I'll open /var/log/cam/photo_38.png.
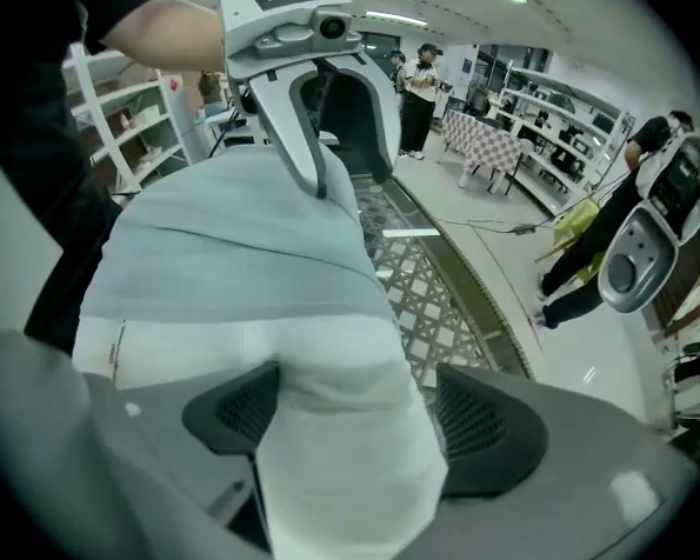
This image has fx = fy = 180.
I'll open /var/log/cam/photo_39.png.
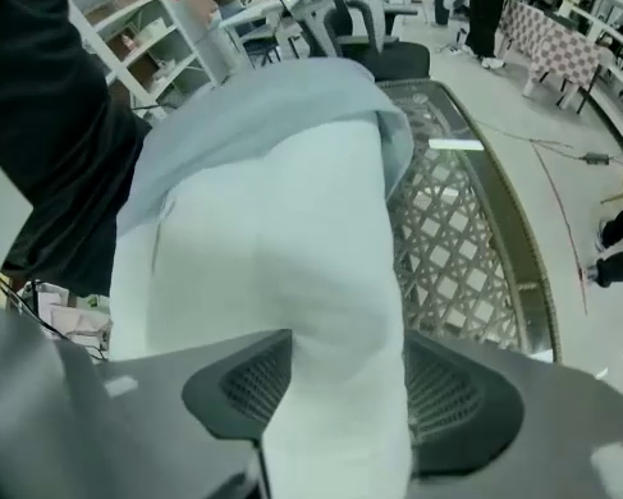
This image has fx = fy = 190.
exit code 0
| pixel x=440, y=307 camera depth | 7.9 inches |
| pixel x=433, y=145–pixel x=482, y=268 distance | 8.8 inches |
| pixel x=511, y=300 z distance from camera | 6.5 inches |
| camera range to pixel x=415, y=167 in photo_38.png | 77.9 inches |
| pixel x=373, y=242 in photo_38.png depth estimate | 12.6 inches |
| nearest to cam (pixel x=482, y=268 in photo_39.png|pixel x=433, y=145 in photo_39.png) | pixel x=482, y=268 in photo_39.png |
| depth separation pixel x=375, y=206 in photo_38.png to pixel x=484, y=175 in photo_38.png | 67.3 inches |
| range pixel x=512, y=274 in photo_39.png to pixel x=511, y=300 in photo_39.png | 1.4 inches |
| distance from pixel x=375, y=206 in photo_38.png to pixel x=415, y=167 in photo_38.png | 86.5 inches |
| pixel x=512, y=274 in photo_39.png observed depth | 6.8 inches |
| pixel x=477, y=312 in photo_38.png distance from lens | 9.4 inches |
